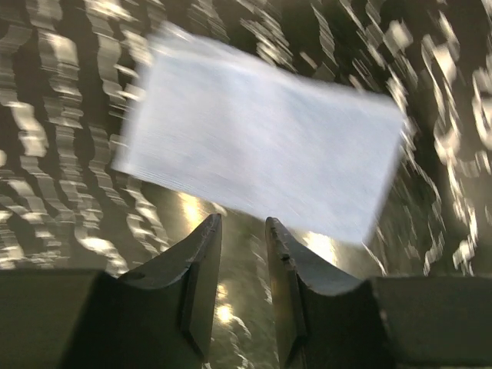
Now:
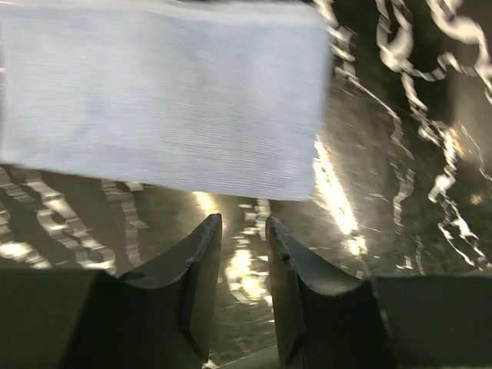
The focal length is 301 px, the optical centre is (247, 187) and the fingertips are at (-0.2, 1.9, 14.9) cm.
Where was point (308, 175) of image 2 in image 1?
[365, 224]
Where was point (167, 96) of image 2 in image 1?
[270, 145]
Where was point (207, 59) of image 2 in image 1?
[309, 124]
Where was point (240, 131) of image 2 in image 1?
[321, 182]
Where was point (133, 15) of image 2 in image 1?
[259, 80]
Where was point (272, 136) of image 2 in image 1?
[345, 190]
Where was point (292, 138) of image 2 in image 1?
[360, 195]
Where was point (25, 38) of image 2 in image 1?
[170, 80]
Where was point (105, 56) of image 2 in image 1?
[228, 105]
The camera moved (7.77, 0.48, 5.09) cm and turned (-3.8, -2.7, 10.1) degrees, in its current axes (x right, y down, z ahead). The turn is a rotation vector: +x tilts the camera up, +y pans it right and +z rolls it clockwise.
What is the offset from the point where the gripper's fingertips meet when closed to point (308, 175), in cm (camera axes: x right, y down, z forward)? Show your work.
Same point in image 1: (365, 224)
Lens distortion: small
Corrected for the turn = (365, 224) rotated by (3.8, 2.7, -10.1) degrees = (384, 182)
Shift in x = 384 − 308 = 76 px
Pixels from centre = 384 − 247 = 137 px
Depth = (focal length × move right − pixels from centre × move ahead) ÷ shift = (301 × 7.77 − 137 × 5.09) ÷ 76 = (2338.77 − 697.33) ÷ 76 = 1641.44 ÷ 76 = 21.6 cm
Right of the camera = (x − centre x) × depth ÷ focal length = (308 − 247) × 21.6 ÷ 301 = 4.4 cm
Down from the camera = (y − centre y) × depth ÷ focal length = (175 − 187) × 21.6 ÷ 301 = -0.9 cm
From the fingertips = (right, down, depth) − fingertips = (4.4, -0.9, 21.6) − (-0.2, 1.9, 14.9) = (4.6, -2.8, 6.7) cm
If I closed now, would that point be between the fingertips? no
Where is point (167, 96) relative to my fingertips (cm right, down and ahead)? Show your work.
Same point in image 1: (270, 145)
Lens distortion: small
Corrected for the turn = (270, 145) rotated by (3.8, 2.7, -10.1) degrees = (275, 120)
Shift in x = 275 − 167 = 108 px
Pixels from centre = 275 − 247 = 28 px
Depth = (focal length × move right − pixels from centre × move ahead) ÷ shift = (301 × 7.77 − 28 × 5.09) ÷ 108 = (2338.77 − 142.52) ÷ 108 = 2196.25 ÷ 108 = 20.3 cm
Right of the camera = (x − centre x) × depth ÷ focal length = (167 − 247) × 20.3 ÷ 301 = -5.4 cm
Down from the camera = (y − centre y) × depth ÷ focal length = (96 − 187) × 20.3 ÷ 301 = -6.1 cm
From the fingertips = (right, down, depth) − fingertips = (-5.4, -6.1, 20.3) − (-0.2, 1.9, 14.9) = (-5.2, -8.0, 5.4) cm
If I closed now, would that point be between the fingertips? no
